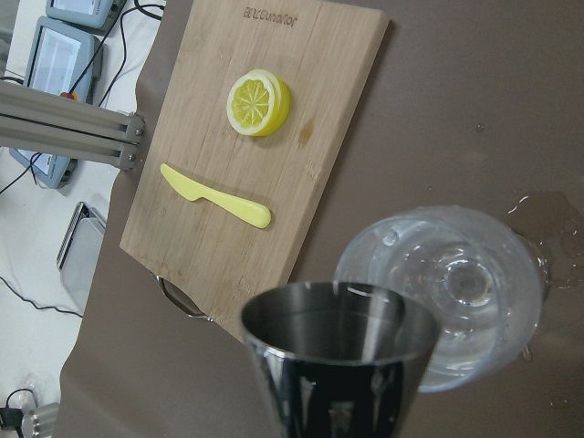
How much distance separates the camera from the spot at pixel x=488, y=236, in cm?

16.1 centimeters

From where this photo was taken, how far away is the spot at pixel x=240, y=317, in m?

0.179 meters

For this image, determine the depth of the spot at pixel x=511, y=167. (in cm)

31.2 centimeters

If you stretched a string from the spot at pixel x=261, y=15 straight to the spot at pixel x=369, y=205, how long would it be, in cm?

22.4 centimeters

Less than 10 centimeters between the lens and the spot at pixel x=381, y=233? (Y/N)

N

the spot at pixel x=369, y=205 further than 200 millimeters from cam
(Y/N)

Y

